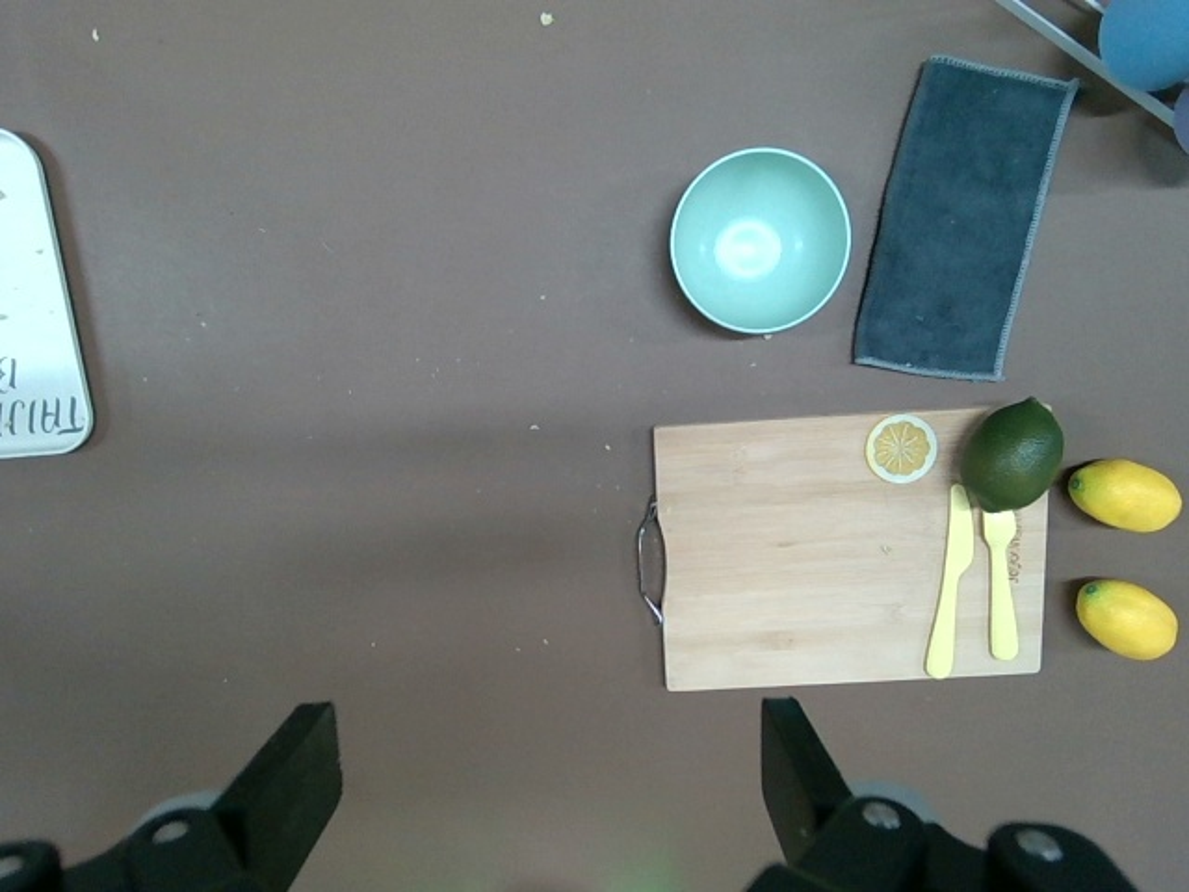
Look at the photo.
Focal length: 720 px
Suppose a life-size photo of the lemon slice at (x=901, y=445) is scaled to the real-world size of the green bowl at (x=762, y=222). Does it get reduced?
No.

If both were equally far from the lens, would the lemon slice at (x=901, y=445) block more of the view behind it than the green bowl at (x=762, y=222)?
No.

